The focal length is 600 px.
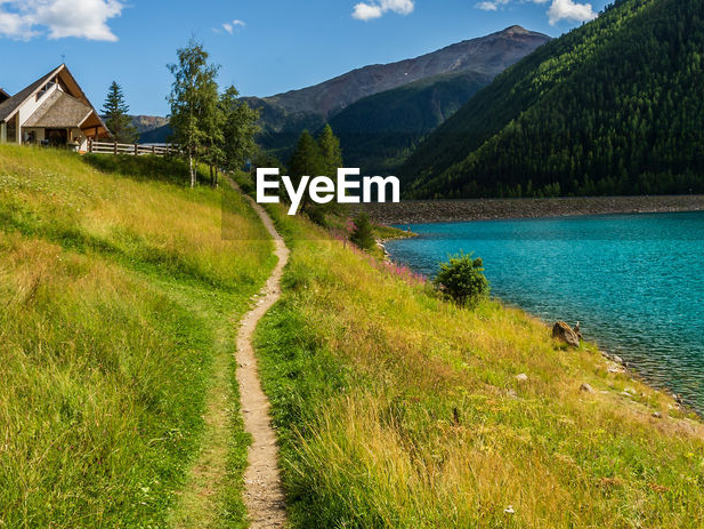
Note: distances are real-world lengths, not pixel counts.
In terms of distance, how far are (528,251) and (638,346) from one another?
128 feet

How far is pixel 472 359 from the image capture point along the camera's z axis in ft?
49.0

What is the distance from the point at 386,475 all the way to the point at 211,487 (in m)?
2.55

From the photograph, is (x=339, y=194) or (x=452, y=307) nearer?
(x=452, y=307)

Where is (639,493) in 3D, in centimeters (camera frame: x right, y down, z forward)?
(328, 255, 674)

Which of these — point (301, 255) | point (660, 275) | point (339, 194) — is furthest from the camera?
point (339, 194)

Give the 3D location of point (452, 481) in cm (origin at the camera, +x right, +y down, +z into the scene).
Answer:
(102, 205, 601)

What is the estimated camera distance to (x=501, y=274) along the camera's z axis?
144 ft

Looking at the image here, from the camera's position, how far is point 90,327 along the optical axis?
11.4 metres

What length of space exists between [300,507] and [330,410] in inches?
62.5

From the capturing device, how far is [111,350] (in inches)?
415

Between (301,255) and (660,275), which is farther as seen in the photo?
(660,275)

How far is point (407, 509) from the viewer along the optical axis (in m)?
5.89

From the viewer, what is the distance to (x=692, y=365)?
18.5m

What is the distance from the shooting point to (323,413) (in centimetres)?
869

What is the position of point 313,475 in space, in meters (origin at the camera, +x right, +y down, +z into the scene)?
(-0.36, 2.38, 7.44)

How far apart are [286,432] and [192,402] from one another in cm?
182

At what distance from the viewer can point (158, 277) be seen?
20.7 metres

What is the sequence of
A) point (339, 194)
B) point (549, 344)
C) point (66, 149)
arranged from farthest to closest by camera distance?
1. point (339, 194)
2. point (66, 149)
3. point (549, 344)

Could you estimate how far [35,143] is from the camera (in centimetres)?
5108

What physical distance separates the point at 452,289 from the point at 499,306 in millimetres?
2856

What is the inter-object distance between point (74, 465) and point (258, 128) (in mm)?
51696
